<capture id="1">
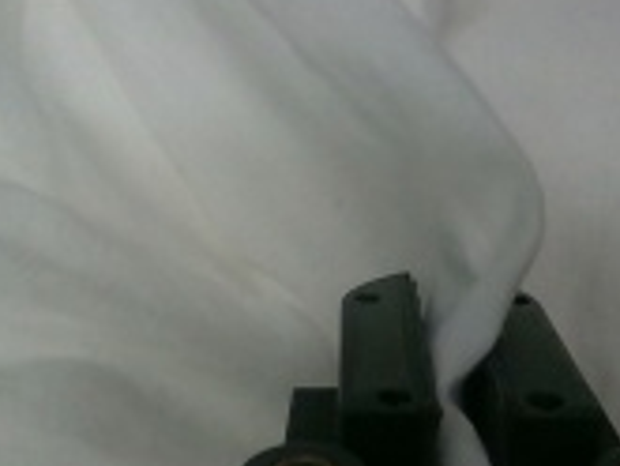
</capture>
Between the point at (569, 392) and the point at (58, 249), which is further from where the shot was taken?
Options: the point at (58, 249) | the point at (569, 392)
the point at (58, 249)
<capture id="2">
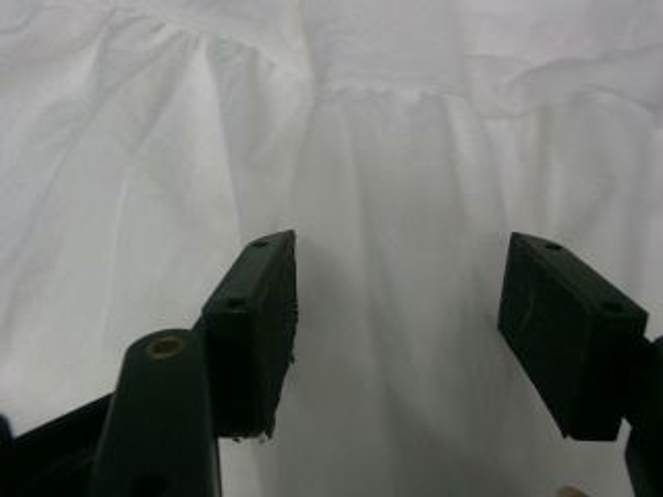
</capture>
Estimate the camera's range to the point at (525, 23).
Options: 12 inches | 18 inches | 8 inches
8 inches
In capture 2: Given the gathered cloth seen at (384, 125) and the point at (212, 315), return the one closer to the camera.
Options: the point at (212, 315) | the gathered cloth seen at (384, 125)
the point at (212, 315)
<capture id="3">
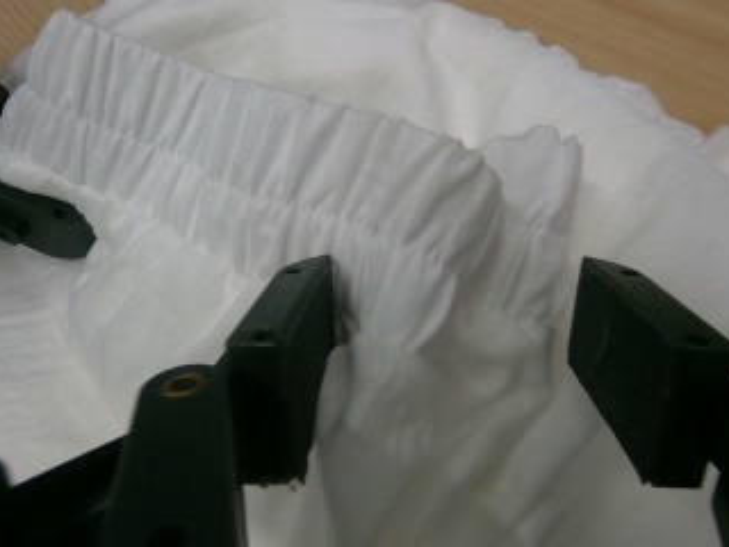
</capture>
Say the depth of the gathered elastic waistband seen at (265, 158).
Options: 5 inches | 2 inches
5 inches
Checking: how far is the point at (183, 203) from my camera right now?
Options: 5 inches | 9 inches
5 inches
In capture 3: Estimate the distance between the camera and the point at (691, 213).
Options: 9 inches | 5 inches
5 inches
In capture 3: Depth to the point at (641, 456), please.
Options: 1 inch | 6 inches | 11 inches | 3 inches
3 inches
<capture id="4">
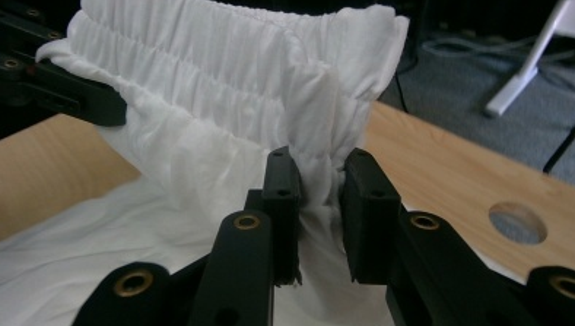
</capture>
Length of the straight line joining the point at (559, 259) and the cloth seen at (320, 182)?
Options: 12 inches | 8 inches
12 inches
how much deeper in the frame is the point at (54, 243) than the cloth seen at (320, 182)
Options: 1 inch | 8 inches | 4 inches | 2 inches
8 inches
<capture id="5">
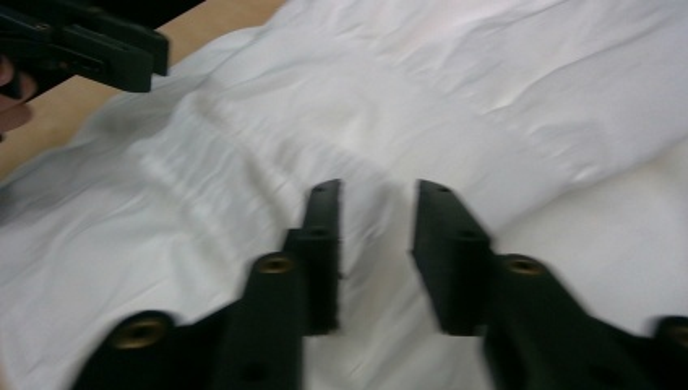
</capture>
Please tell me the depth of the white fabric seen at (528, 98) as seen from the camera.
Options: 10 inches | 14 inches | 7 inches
10 inches
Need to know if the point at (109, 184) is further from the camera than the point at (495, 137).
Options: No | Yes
Yes
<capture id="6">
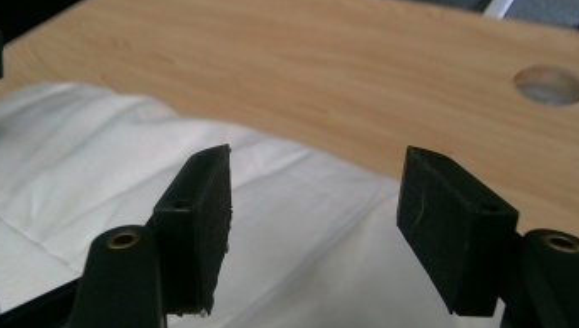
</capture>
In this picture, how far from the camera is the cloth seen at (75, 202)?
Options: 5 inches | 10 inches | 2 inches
10 inches
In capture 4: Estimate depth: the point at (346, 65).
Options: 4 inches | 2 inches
4 inches
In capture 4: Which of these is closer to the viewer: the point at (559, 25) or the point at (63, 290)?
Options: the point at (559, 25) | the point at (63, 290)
the point at (63, 290)
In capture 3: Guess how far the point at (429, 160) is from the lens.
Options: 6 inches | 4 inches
4 inches
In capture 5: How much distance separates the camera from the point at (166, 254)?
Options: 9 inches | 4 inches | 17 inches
9 inches
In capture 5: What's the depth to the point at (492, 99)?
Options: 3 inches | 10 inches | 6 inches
10 inches
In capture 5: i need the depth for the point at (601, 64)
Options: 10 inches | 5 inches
10 inches
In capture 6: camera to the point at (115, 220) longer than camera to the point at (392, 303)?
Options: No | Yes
Yes
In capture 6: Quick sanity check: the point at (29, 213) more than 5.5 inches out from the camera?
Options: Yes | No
Yes
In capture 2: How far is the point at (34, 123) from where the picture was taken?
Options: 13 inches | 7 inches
7 inches
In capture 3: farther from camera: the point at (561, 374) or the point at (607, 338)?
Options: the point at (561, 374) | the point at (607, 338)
the point at (561, 374)
